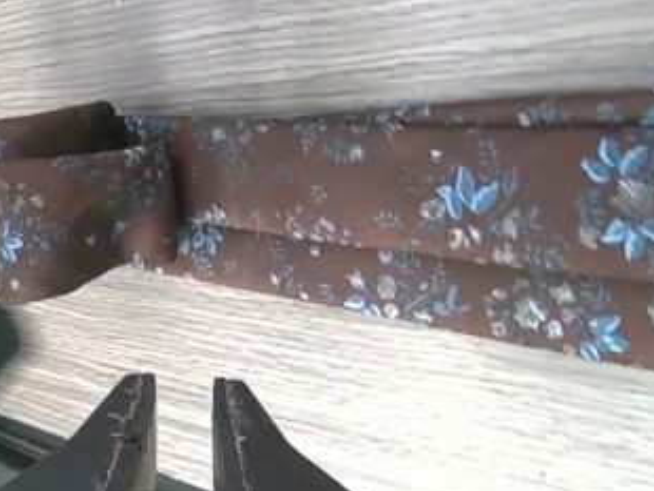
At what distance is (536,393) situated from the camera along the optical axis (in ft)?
0.714

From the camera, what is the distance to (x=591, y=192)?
186mm

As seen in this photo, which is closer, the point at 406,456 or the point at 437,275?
the point at 437,275

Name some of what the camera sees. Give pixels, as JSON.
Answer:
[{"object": "tie", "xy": [511, 228]}]

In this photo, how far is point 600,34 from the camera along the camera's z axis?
0.193 metres

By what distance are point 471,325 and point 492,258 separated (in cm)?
2.3

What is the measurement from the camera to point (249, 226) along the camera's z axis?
0.805 feet

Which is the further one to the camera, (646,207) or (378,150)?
(378,150)

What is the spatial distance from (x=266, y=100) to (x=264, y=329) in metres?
0.072

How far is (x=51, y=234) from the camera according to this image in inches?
8.64

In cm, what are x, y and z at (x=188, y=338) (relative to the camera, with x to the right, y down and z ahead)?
(-4.8, 3.2, 28.5)

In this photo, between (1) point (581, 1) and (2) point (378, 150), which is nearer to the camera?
(1) point (581, 1)

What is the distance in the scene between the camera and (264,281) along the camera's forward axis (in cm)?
25.3

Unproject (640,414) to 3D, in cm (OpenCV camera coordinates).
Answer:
(7.3, 4.0, 20.5)

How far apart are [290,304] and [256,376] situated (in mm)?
31

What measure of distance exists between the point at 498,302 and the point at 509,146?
3.9 centimetres

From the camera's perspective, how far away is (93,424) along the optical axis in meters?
0.112

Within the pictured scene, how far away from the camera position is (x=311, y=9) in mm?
231
